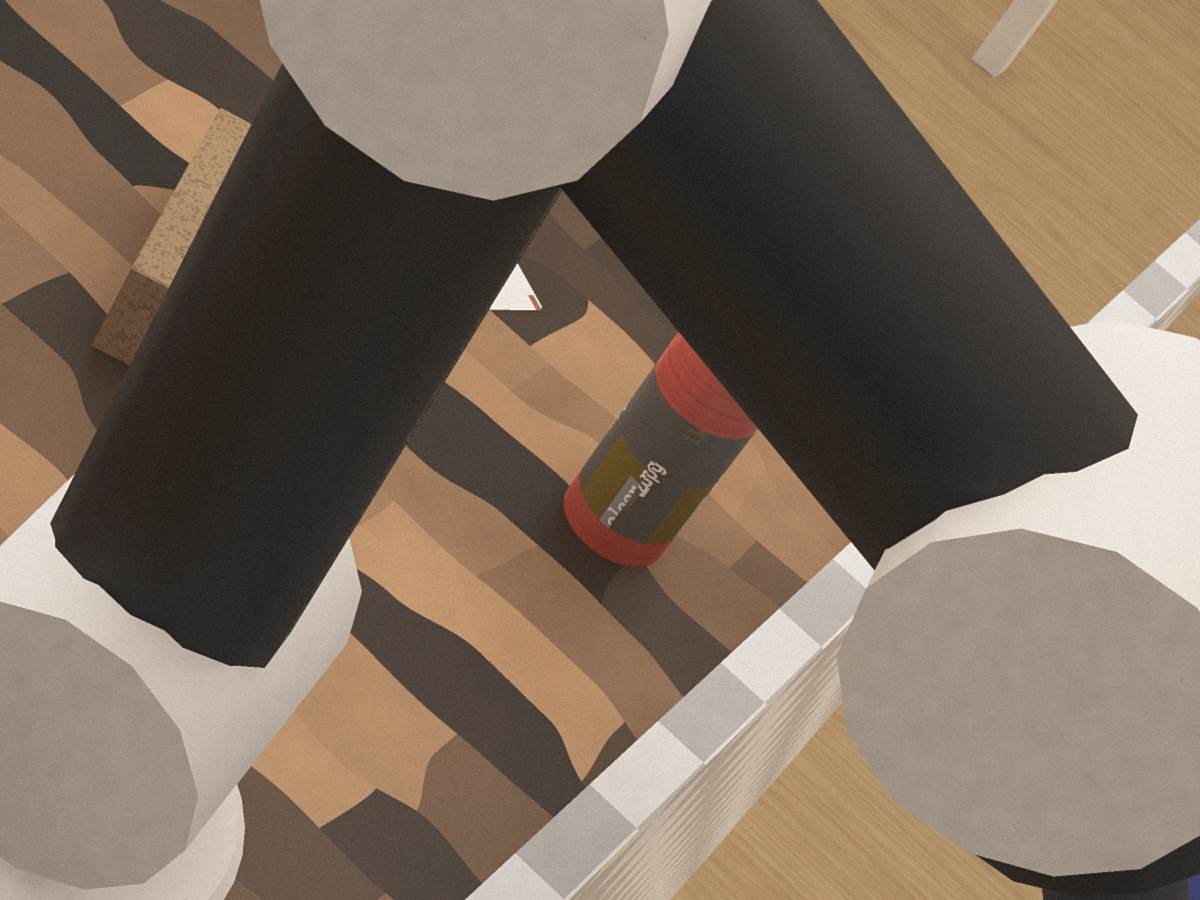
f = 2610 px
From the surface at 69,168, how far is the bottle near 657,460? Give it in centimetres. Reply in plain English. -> The distance of the surface at 69,168 from the bottle near 657,460 is about 28.5 cm.
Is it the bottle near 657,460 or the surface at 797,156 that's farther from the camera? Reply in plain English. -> Comparing how far the bottle near 657,460 and the surface at 797,156 are from the camera, the farther is the bottle near 657,460.
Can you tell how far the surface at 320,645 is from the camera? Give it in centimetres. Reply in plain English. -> Relative to the camera, the surface at 320,645 sits at a depth of 81.9 cm.
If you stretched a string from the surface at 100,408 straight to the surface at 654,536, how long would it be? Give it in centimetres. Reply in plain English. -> The vector from the surface at 100,408 to the surface at 654,536 has a length of 24.1 cm.
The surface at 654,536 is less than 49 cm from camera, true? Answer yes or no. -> No
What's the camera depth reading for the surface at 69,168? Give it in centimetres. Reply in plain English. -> The camera is separated from the surface at 69,168 by 112.5 cm.
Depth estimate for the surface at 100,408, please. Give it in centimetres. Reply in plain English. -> The range from the camera to the surface at 100,408 is 103.4 cm.
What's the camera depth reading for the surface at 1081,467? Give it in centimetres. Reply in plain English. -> In this image, the depth of the surface at 1081,467 is roughly 64.5 cm.
